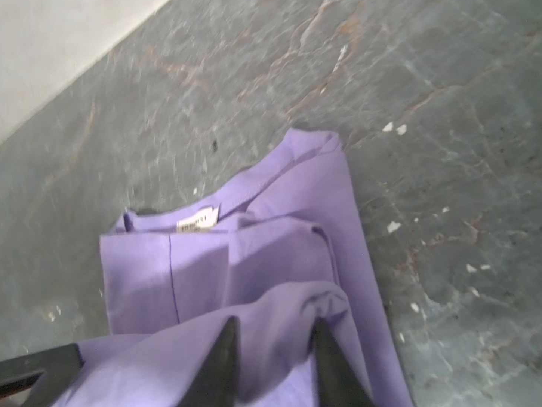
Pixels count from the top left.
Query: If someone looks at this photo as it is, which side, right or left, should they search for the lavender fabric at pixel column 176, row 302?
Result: Left
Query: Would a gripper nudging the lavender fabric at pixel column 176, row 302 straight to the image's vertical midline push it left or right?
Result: Right
